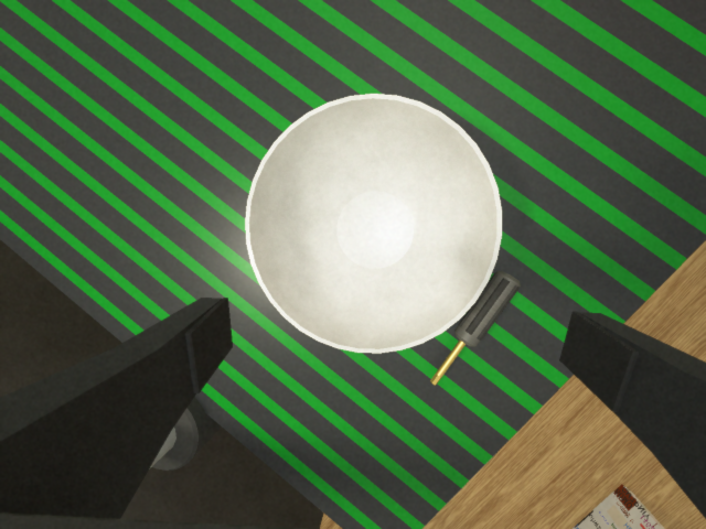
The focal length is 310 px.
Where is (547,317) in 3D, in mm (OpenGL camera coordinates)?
(178, -49, -281)

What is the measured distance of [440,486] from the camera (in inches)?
12.26

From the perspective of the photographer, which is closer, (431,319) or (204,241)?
(431,319)

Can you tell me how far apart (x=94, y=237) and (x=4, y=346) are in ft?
1.149

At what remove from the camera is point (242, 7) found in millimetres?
297

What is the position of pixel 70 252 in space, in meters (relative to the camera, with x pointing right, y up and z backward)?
(-0.325, 0.013, -0.353)

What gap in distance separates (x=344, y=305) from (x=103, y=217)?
292 mm

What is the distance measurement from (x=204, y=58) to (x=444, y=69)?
0.767 feet

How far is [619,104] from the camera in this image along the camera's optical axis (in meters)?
0.257

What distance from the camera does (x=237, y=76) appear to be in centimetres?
30.4

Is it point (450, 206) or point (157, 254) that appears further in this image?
point (157, 254)

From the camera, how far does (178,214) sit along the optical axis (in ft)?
1.076

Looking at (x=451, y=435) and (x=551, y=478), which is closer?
(x=451, y=435)

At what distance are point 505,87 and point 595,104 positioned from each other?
0.242ft

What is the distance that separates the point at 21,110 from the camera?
34.5 cm

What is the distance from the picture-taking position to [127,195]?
335 millimetres

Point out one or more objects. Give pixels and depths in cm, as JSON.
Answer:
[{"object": "screwdriver", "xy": [481, 316], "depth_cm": 26.6}, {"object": "bowl", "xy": [373, 223], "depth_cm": 29.3}]

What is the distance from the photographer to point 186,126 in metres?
0.317
